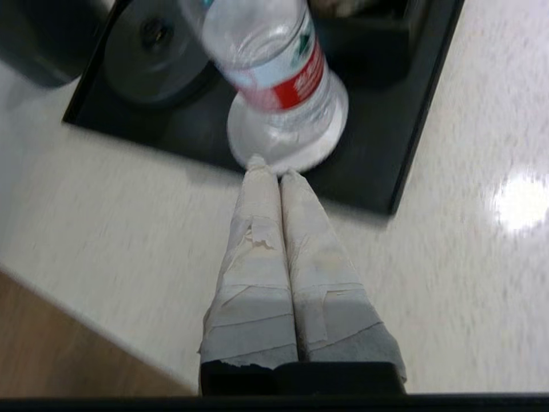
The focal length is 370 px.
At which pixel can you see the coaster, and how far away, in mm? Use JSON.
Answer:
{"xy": [322, 150], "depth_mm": 301}

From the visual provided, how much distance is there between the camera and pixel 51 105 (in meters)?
0.416

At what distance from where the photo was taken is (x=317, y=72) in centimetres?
26.1

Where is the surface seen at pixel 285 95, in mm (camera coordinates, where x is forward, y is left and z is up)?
(251, -8, 75)

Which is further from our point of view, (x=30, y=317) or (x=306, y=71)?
(x=30, y=317)

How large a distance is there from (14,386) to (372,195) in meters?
1.546

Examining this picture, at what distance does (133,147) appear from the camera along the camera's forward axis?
0.367 metres

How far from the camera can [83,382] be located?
114.5 cm

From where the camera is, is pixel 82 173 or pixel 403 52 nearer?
pixel 403 52

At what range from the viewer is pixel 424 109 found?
0.946 ft

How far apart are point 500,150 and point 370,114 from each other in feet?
0.313

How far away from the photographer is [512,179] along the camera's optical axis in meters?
0.269

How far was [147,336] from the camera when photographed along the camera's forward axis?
1.045 feet

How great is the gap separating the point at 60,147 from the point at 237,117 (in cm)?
22.0

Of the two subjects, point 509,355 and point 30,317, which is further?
point 30,317

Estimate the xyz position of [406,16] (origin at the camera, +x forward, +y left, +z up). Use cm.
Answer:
(25.9, -9.1, 13.0)

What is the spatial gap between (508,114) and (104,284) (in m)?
0.366

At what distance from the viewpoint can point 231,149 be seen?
324mm
